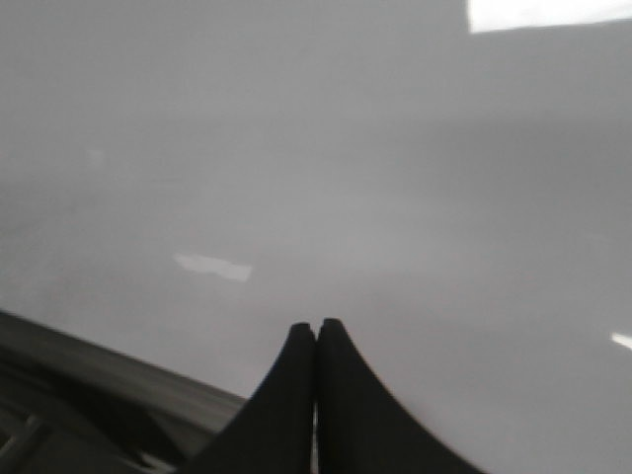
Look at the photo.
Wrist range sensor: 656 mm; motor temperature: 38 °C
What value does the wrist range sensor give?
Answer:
656 mm
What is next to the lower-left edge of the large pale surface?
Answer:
A grey, rail-like strip runs next to that edge.
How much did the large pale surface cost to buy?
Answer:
Can't tell from the photo.
between the spot at 278,405 and the spot seen at 395,149 which is further from camera
Answer:
spot seen at 395,149
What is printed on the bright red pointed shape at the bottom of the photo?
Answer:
The pointed shape at the bottom is black, not red, and no print can be seen on it.
